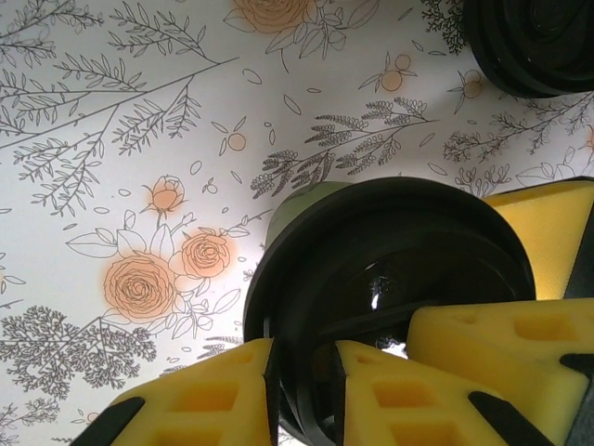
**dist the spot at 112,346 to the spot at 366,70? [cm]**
Around 21.2 centimetres.

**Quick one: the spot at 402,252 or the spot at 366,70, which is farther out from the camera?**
The spot at 366,70.

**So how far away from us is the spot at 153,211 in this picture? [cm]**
Around 19.5 centimetres.

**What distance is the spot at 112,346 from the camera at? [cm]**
Around 21.0 centimetres.

